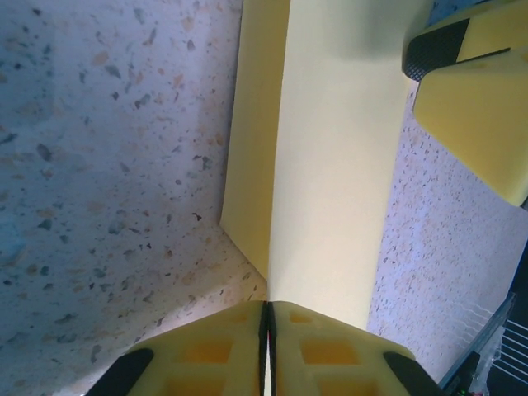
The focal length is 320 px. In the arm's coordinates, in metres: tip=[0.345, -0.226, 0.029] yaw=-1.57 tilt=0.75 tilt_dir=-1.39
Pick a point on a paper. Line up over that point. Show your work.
Paper: at (330, 165)
Spot straight below the gripper: (230, 286)
Offset right in the image ≈ 0.045 m
Offset up in the image ≈ 0.034 m
Image right, in the arm's axes = (cos(yaw), sin(yaw)) = (cos(-1.57), sin(-1.57)) = (0.001, -1.000)
Image up, in the arm's axes = (-sin(yaw), cos(yaw)) = (1.000, 0.001)
Move = offset right × image right + offset up × image up = 0.045 × (0.001, -1.000) + 0.034 × (1.000, 0.001) = (0.034, -0.045) m
Goal = tip + move = (0.345, -0.226) + (0.034, -0.045) = (0.379, -0.271) m
Length of the move = √(0.034² + (-0.045)²) = 0.056 m
Lined up before moving (within 0.02 m)? 0.056 ≥ 0.02, so no
